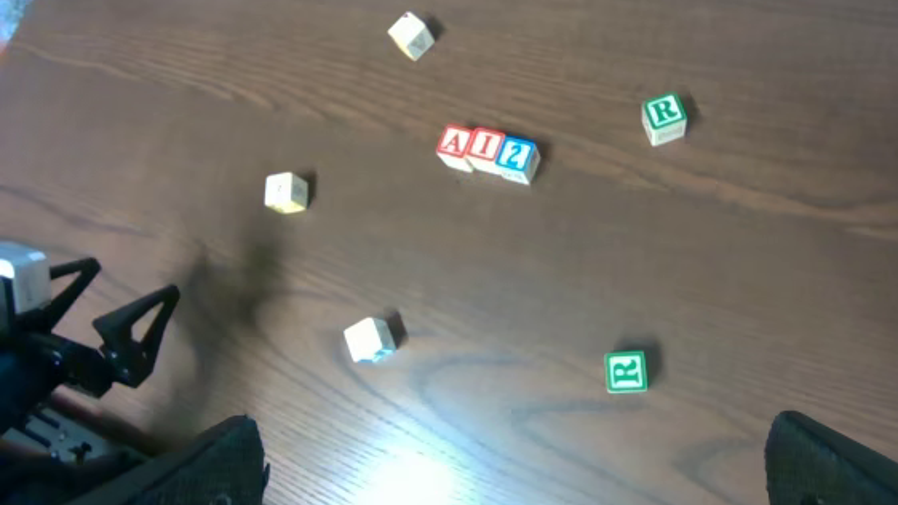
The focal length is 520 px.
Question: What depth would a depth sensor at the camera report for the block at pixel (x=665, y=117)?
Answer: 17.3 inches.

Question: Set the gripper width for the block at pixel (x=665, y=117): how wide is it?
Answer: 1.3 inches.

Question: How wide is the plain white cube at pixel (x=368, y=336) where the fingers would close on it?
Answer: 1.5 inches.

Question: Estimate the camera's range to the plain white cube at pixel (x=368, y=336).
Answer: 18.1 inches.

